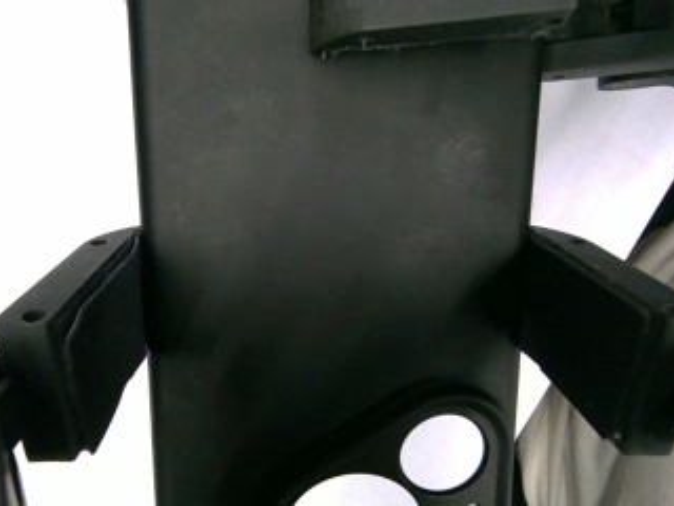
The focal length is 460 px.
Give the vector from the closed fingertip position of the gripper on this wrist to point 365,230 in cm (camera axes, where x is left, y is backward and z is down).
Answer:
(-0.4, 3.3, -1.1)

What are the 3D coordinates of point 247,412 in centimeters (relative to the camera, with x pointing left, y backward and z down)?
(1.7, -8.4, 3.0)

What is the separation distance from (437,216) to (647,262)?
0.272 metres

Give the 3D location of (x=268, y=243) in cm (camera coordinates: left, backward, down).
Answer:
(1.2, -7.9, -0.2)

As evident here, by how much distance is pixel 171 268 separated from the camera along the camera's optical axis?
78 mm

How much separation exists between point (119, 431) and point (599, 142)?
24.8cm

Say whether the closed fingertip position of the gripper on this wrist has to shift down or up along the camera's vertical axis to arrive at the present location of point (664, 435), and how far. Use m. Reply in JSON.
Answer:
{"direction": "down", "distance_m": 0.018}

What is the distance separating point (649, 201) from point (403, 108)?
0.638ft

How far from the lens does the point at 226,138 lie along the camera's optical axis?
7.6 centimetres

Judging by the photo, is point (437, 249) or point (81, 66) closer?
point (437, 249)

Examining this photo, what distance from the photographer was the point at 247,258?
0.259 ft

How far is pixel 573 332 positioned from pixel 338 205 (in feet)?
0.142

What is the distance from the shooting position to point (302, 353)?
8.3 centimetres

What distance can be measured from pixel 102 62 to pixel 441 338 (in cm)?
16.8

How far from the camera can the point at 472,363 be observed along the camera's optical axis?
0.088 meters

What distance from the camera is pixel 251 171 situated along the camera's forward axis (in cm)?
7.7

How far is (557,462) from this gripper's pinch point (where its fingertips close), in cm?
26.2

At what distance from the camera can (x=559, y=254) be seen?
80mm

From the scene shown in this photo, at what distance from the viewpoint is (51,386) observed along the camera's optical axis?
5.7cm

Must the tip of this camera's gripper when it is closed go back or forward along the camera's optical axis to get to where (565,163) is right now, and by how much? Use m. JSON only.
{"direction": "forward", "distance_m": 0.097}

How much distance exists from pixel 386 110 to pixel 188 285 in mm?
45

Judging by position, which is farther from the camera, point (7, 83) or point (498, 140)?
point (7, 83)

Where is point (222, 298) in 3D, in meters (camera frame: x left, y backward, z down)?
(0.020, -0.079, 0.008)

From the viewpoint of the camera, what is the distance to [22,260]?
177 mm

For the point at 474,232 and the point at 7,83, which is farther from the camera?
the point at 7,83
